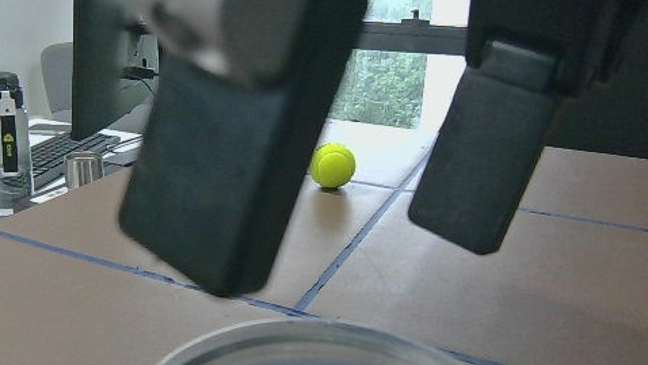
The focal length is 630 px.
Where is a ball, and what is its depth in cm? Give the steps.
Location: (331, 168)
Edges: (332, 143), (332, 187)
Size in the image = 187 − 143 = 44 px
Real size ≈ 6.4 cm
Distance = focal length × real size ÷ size in the image = 630 × 6.4 ÷ 44 = 91.6 cm
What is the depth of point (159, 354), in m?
0.506
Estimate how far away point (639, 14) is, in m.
0.175
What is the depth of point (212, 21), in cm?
8.8
